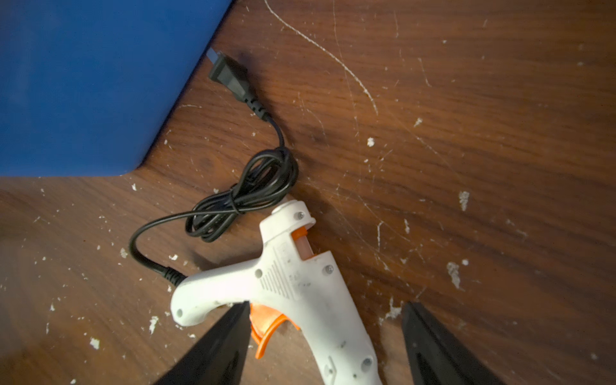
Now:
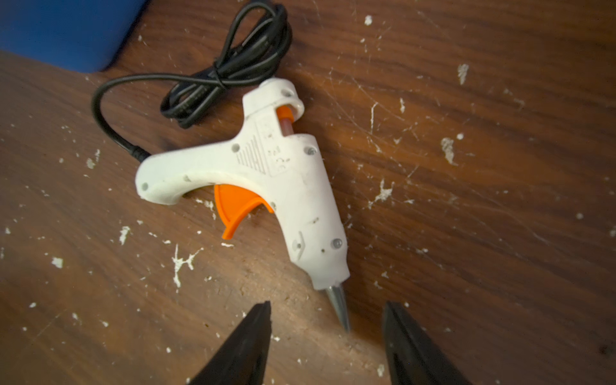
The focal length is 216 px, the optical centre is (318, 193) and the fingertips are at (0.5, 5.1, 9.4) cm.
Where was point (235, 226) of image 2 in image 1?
[266, 343]
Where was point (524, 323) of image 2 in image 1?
out of view
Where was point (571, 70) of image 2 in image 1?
[573, 205]
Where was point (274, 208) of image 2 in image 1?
[302, 331]
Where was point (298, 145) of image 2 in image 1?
[316, 268]
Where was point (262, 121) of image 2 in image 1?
[280, 247]
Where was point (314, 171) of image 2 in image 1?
[335, 293]
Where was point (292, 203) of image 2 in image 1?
[318, 327]
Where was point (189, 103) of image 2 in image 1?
[210, 226]
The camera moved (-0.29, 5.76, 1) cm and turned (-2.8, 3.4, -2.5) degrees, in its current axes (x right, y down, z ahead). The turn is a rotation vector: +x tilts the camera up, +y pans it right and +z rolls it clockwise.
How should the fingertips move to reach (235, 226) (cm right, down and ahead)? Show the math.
Same point in image 1: (266, 343)
Lens distortion: small, but non-square pixels can throw off triangulation
Depth by eye ≈ 12.5 cm
Right of the camera = (x - centre x) · depth / focal length = (235 - 318) · 12.5 / 216 = -4.8 cm
Down from the camera = (y - centre y) · depth / focal length = (226 - 193) · 12.5 / 216 = 1.9 cm
From the fingertips = (right, down, depth) - fingertips = (-4.8, 1.9, 12.5) - (0.5, 5.1, 9.4) = (-5.3, -3.2, 3.1) cm
Would closing now pinch that exact spot? no
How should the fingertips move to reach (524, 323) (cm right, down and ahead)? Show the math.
Same point in image 1: out of view, so can't triangulate
Depth by eye ≈ 9.7 cm
Right of the camera ≈ 9.2 cm
Down from the camera ≈ 5.5 cm
From the fingertips = (right, down, depth) - fingertips = (9.2, 5.5, 9.7) - (0.5, 5.1, 9.4) = (8.7, 0.4, 0.3) cm
Would closing now pinch that exact spot? no
